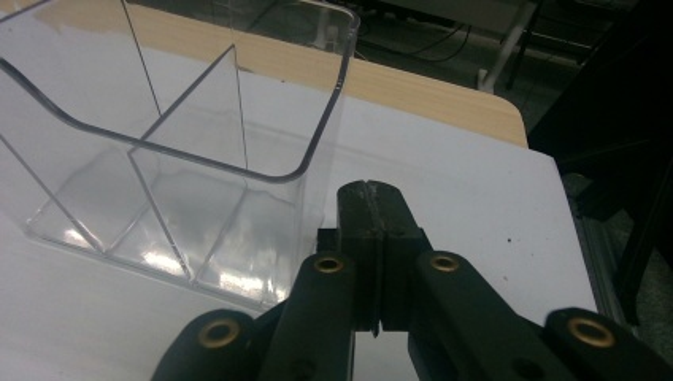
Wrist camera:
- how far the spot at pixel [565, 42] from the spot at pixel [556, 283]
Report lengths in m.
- 1.928 m
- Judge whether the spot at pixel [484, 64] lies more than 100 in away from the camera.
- no
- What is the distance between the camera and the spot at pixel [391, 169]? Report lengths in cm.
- That's 21.2 cm.
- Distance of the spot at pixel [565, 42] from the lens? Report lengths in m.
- The camera is 1.645 m from the spot at pixel [565, 42].
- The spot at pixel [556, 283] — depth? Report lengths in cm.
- It's about 17.6 cm away.
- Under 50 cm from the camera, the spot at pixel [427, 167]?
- yes
